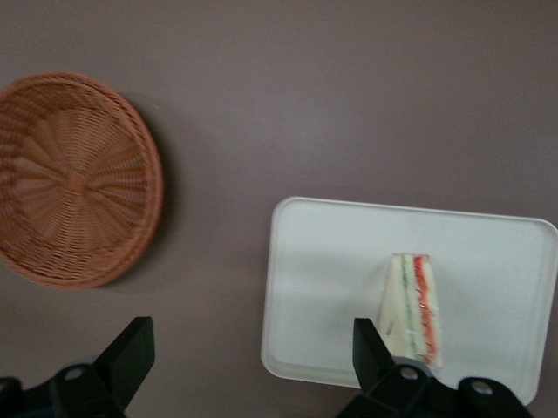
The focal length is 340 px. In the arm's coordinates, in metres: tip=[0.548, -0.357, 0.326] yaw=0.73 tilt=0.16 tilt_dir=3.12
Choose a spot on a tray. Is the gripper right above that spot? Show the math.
Tray: at (331, 261)
Where the gripper would land: (297, 237)
Error right in the picture ≈ 0.048 m
Error up in the picture ≈ -0.035 m
Picture right, in the arm's axes = (cos(yaw), sin(yaw)) = (cos(0.73), sin(0.73)) = (0.745, 0.667)
Picture up, in the arm's axes = (-sin(yaw), cos(yaw)) = (-0.667, 0.745)
Move = error right * picture right + error up * picture up = 0.048 * (0.745, 0.667) + (-0.035) * (-0.667, 0.745) = (0.059, 0.006) m
Target = tip + move = (0.548, -0.357) + (0.059, 0.006) = (0.607, -0.351) m
Distance to move = sqrt(0.059^2 + 0.006^2) = 0.059 m
Lined up (within 0.02 m)? 0.059 >= 0.02, so no
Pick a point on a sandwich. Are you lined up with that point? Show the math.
Sandwich: at (413, 307)
Where the gripper would land: (297, 237)
Error right in the picture ≈ 0.148 m
Error up in the picture ≈ -0.082 m
Picture right, in the arm's axes = (cos(yaw), sin(yaw)) = (cos(0.73), sin(0.73)) = (0.745, 0.667)
Picture up, in the arm's axes = (-sin(yaw), cos(yaw)) = (-0.667, 0.745)
Move = error right * picture right + error up * picture up = 0.148 * (0.745, 0.667) + (-0.082) * (-0.667, 0.745) = (0.165, 0.038) m
Target = tip + move = (0.548, -0.357) + (0.165, 0.038) = (0.713, -0.319) m
Distance to move = sqrt(0.165^2 + 0.038^2) = 0.169 m
Lined up (within 0.02 m)? 0.169 >= 0.02, so no
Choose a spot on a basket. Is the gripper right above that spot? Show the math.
Basket: at (74, 178)
Where the gripper would land: (297, 237)
Error right in the picture ≈ -0.324 m
Error up in the picture ≈ 0.086 m
Picture right, in the arm's axes = (cos(yaw), sin(yaw)) = (cos(0.73), sin(0.73)) = (0.745, 0.667)
Picture up, in the arm's axes = (-sin(yaw), cos(yaw)) = (-0.667, 0.745)
Move = error right * picture right + error up * picture up = -0.324 * (0.745, 0.667) + 0.086 * (-0.667, 0.745) = (-0.299, -0.152) m
Target = tip + move = (0.548, -0.357) + (-0.299, -0.152) = (0.249, -0.509) m
Distance to move = sqrt((-0.299)^2 + (-0.152)^2) = 0.335 m
Lined up (within 0.02 m)? 0.335 >= 0.02, so no
